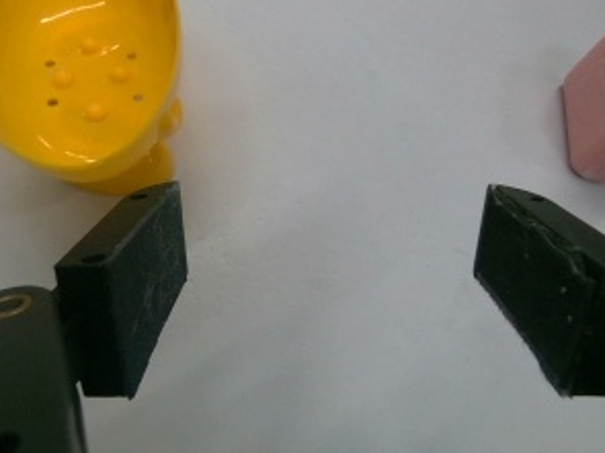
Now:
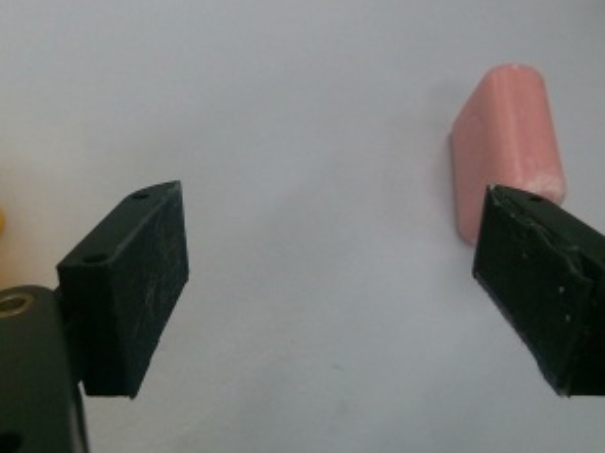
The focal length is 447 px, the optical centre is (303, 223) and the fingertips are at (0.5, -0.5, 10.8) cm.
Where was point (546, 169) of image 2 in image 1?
out of view
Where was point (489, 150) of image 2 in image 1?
out of view
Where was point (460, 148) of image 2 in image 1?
[578, 92]
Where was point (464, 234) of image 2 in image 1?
[576, 168]
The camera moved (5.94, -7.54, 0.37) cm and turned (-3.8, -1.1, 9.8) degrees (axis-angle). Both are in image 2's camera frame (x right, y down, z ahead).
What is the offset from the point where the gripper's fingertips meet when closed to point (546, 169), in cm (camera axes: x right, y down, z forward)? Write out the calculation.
Same point in image 1: out of view, so can't triangulate
Depth by eye ≈ 18.5 cm
Right of the camera = (x − centre x) × depth / focal length = (546 − 303) × 18.5 / 447 = 10.1 cm
Down from the camera = (y − centre y) × depth / focal length = (169 − 223) × 18.5 / 447 = -2.2 cm
Offset = (right, down, depth) − fingertips = (10.1, -2.2, 18.5) − (0.5, -0.5, 10.8) = (9.6, -1.7, 7.7) cm
If I closed now, would that point be between the fingertips? no
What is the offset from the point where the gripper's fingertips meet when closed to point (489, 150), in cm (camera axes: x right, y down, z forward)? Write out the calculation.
Same point in image 1: out of view, so can't triangulate
Depth by eye ≈ 20.1 cm
Right of the camera = (x − centre x) × depth / focal length = (489 − 303) × 20.1 / 447 = 8.4 cm
Down from the camera = (y − centre y) × depth / focal length = (150 − 223) × 20.1 / 447 = -3.3 cm
Offset = (right, down, depth) − fingertips = (8.4, -3.3, 20.1) − (0.5, -0.5, 10.8) = (7.9, -2.8, 9.3) cm
If I closed now, would that point be between the fingertips? no
